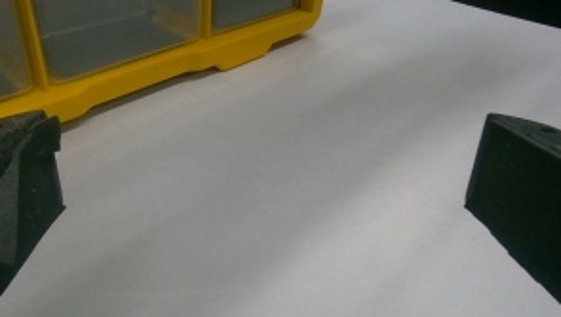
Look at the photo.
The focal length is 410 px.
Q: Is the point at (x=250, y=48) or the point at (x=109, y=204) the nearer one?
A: the point at (x=109, y=204)
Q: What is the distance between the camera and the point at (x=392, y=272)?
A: approximately 7.4 in
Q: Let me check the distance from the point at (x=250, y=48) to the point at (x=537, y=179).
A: approximately 10.8 in
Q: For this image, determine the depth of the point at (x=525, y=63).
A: approximately 16.1 in
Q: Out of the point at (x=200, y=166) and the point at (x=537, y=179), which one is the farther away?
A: the point at (x=200, y=166)
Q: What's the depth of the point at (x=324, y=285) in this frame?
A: approximately 7.0 in
